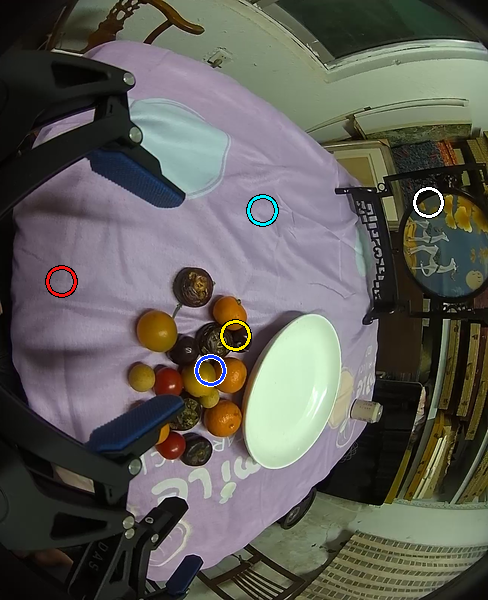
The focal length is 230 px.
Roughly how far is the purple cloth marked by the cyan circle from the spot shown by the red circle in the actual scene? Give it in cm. Approximately 25.7 cm.
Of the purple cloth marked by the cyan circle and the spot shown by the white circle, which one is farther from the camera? The spot shown by the white circle.
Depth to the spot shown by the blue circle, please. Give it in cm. Approximately 21.4 cm.
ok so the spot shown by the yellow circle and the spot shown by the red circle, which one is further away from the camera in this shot The spot shown by the yellow circle.
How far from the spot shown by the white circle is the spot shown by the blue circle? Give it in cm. Approximately 59.1 cm.
